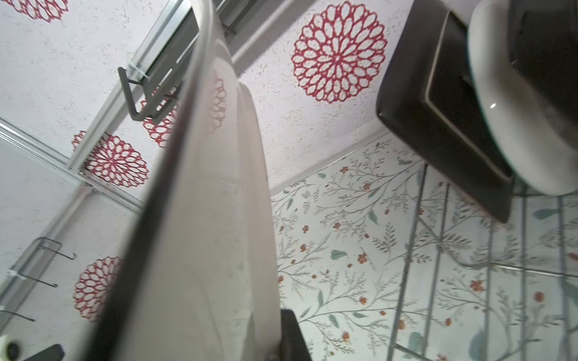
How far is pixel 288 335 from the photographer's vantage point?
0.074m

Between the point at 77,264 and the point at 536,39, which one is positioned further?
the point at 77,264

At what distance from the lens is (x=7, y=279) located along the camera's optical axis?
476 mm

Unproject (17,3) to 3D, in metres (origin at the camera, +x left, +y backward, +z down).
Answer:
(0.493, -0.396, -0.300)

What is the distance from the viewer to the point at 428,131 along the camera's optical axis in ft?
0.777

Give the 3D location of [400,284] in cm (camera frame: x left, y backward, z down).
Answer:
(-15.1, -35.2, 13.5)

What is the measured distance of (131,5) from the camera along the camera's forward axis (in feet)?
1.324

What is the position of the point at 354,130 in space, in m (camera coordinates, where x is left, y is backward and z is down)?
(-0.147, -0.585, -0.108)

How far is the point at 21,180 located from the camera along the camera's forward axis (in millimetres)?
569

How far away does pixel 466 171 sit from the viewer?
0.847 feet

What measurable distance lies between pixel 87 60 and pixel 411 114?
60.4cm

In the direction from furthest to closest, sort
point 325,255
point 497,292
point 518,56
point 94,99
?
point 94,99 > point 325,255 > point 497,292 > point 518,56

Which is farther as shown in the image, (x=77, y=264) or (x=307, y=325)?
(x=77, y=264)

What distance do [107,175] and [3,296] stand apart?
34.8 cm

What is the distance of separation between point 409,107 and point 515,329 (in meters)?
0.235

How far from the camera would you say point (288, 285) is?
0.466 meters

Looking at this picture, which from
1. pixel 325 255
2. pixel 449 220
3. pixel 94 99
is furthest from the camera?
pixel 94 99

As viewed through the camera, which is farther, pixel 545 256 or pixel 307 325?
pixel 307 325

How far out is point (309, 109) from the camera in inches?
21.75

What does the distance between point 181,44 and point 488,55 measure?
1.353ft

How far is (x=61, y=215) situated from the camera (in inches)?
23.53

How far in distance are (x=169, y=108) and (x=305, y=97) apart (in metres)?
0.278

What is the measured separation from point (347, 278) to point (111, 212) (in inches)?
29.01
